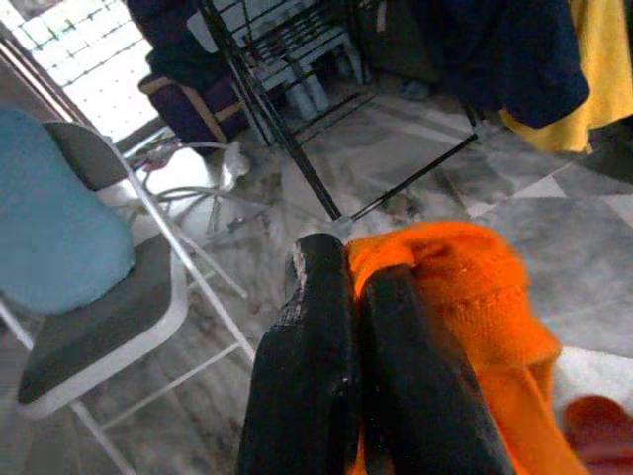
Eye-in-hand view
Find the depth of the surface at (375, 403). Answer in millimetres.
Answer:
Roughly 62 mm from the viewpoint.
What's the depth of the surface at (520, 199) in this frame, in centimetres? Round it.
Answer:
It's about 108 cm away.
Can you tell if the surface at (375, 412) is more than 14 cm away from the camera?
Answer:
no
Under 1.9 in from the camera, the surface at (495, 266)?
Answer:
no
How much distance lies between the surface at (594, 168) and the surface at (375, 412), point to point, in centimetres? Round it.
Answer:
The distance is about 124 cm.
